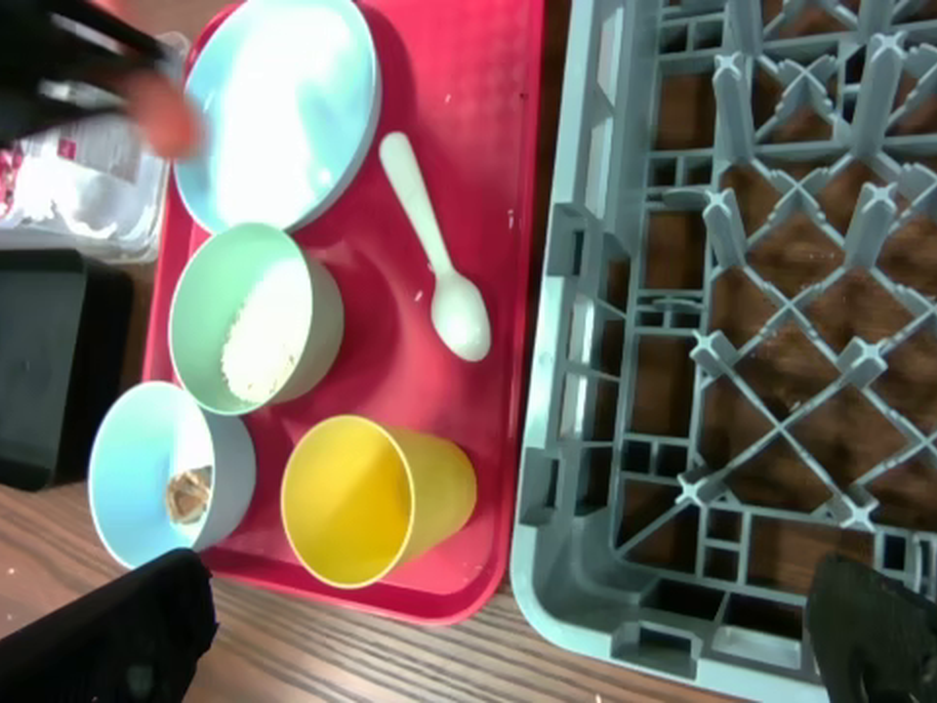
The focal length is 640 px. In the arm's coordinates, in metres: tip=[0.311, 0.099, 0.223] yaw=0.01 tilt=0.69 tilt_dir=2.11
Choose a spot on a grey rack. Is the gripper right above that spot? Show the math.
Grey rack: pixel (826, 291)
Going straight down, the gripper lands at: (670, 500)
Gap right in the image ≈ 0.063 m
Gap up in the image ≈ 0.091 m
Image right, in the arm's axes = (cos(yaw), sin(yaw)) = (cos(0.01), sin(0.01)) = (1.000, 0.010)
Image up, in the arm's axes = (-sin(yaw), cos(yaw)) = (-0.010, 1.000)
Move = gap right × image right + gap up × image up = 0.063 × (1.000, 0.010) + 0.091 × (-0.010, 1.000) = (0.062, 0.092) m
New position = tip + move = (0.311, 0.099) + (0.062, 0.092) = (0.373, 0.191) m
Length of the move = √(0.062² + 0.092²) = 0.111 m
Lined up (within 0.02 m)? 0.111 ≥ 0.02, so no
